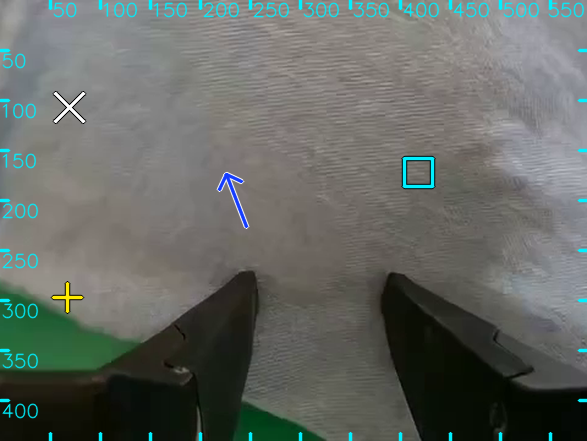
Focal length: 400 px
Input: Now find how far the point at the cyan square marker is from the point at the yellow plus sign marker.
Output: 4.1 inches
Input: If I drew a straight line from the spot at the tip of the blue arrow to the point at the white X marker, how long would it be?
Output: 2.0 inches
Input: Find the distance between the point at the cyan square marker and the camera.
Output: 4.2 inches
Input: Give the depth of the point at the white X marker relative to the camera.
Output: 4.4 inches
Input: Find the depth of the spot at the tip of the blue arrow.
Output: 4.3 inches
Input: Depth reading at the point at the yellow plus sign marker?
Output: 4.4 inches
